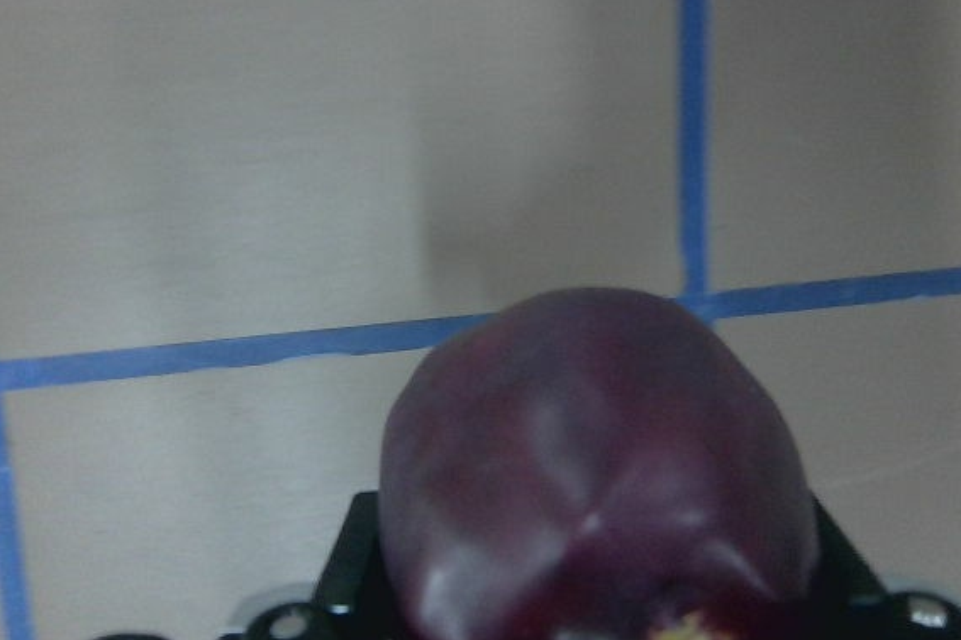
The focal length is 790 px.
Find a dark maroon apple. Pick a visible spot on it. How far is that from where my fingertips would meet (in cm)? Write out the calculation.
Where the fingertips would meet: pixel (579, 521), depth ≈ 16.0 cm
Dark maroon apple: pixel (594, 483), depth ≈ 12.1 cm
Ahead = object depth − fingertip depth = 12.1 − 16.0 = -3.9 cm
Right of the fingertips ≈ -0.1 cm
Down from the fingertips ≈ -2.0 cm
Straight-line distance = √(ahead² + right² + down²) = √((-3.9)² + (-0.1)² + (-2.0)²) = 4.4 cm
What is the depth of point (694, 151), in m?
0.268
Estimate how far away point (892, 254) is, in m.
0.280
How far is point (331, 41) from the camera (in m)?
0.253
